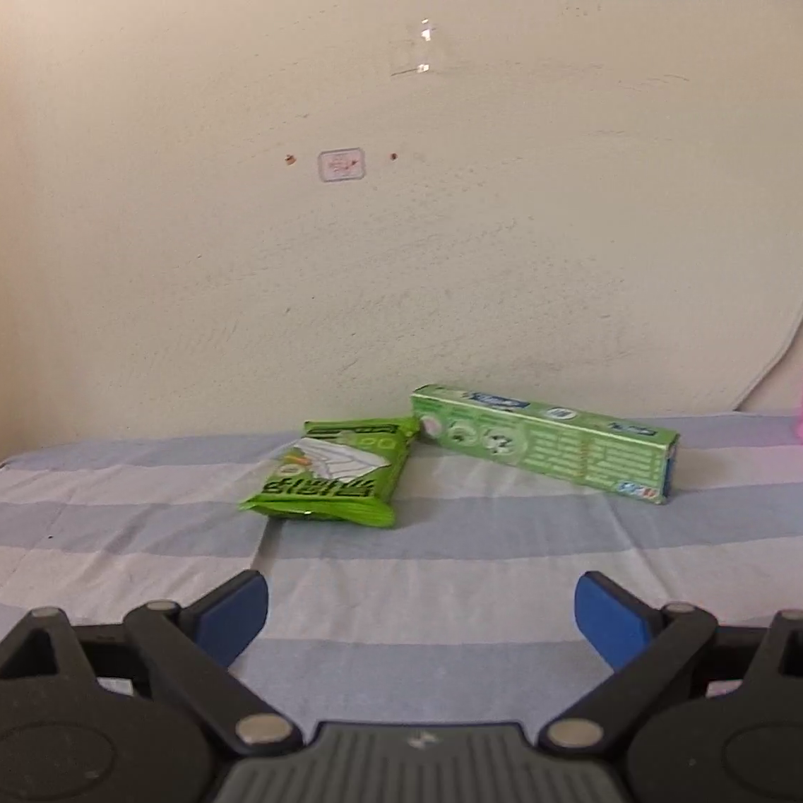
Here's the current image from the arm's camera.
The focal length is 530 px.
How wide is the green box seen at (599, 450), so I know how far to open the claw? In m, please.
Looks like 0.046 metres.
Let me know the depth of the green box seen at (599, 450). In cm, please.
31.3 centimetres from the camera.
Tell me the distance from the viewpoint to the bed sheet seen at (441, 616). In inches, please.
Around 9.3 inches.
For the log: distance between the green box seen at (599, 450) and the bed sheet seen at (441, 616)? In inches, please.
Around 5.8 inches, point to point.
